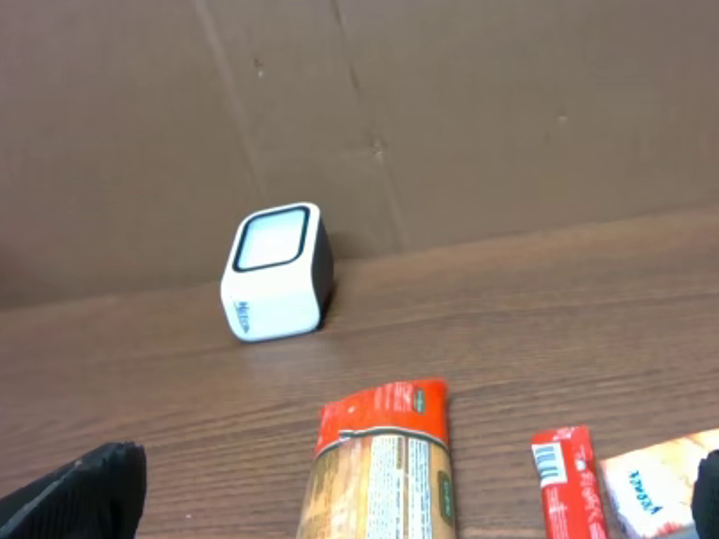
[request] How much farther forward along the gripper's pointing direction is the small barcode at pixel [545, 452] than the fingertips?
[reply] ~18.2 centimetres.
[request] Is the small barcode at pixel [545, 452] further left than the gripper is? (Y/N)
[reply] N.
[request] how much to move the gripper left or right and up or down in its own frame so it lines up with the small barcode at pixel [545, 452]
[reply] Right: 7.0 centimetres and down: 16.2 centimetres.
